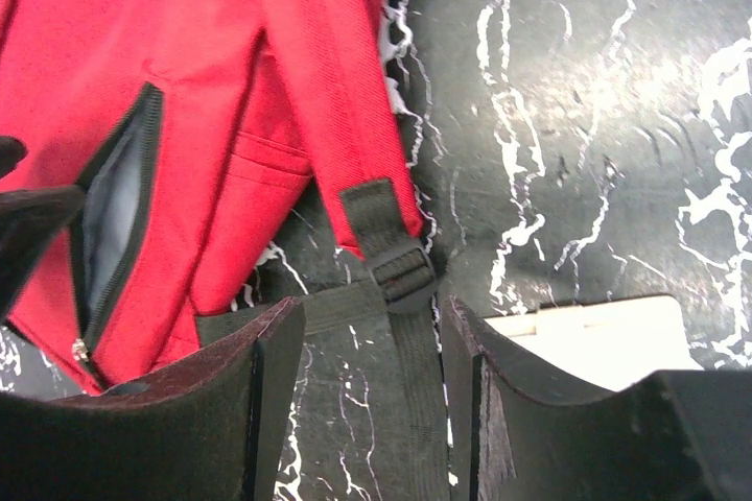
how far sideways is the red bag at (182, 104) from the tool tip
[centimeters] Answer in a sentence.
Relative to the jaws, the side-to-side position of the red bag at (182, 104) is 8.4 cm left.
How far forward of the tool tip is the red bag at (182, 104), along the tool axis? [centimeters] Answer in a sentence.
The forward offset of the red bag at (182, 104) from the gripper's fingertips along the gripper's pointing direction is 9.7 cm.
